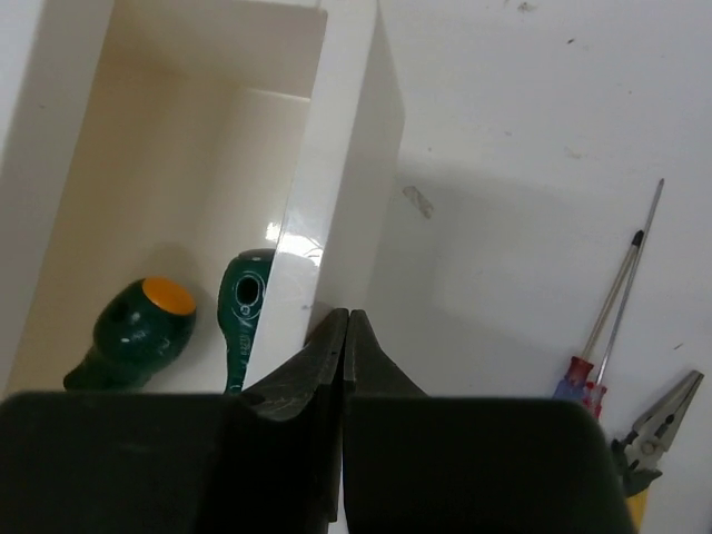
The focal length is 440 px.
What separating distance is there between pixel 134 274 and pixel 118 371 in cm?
4.5

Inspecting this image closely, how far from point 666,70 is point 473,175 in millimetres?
152

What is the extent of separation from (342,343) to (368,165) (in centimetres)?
7.0

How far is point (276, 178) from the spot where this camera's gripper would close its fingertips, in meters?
0.086

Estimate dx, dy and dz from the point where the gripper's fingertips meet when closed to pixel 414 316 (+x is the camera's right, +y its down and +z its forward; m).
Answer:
(0.043, 0.021, 0.184)

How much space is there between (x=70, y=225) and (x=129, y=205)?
0.029m

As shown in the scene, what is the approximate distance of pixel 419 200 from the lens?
338 mm

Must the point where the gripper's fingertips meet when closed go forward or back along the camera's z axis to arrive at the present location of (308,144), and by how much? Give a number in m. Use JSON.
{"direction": "back", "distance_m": 0.019}

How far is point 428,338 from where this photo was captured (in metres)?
0.329

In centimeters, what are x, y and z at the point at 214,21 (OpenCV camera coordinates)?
(-5.8, -9.3, 16.6)

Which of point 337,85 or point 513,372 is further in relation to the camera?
point 513,372

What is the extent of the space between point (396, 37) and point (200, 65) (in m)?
0.206

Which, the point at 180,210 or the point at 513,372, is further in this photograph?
the point at 513,372

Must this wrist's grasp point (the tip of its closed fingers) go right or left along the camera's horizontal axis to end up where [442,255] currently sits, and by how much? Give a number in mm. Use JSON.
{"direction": "right", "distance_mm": 64}

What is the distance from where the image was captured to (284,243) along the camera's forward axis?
0.128m

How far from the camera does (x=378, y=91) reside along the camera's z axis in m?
0.149

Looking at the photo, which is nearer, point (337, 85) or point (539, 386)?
point (337, 85)

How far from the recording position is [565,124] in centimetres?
31.8

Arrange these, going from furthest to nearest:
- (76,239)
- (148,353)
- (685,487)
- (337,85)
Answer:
1. (685,487)
2. (76,239)
3. (148,353)
4. (337,85)

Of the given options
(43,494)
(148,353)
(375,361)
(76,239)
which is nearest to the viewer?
(43,494)

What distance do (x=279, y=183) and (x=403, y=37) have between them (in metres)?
0.219

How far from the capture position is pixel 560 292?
0.311 meters

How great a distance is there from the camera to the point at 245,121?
20.5 cm

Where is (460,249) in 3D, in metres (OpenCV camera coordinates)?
(0.071, -0.011, 0.329)

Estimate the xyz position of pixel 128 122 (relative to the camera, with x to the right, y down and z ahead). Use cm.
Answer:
(-11.3, -6.7, 20.5)

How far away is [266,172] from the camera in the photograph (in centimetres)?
20.2

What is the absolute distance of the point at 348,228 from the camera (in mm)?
146
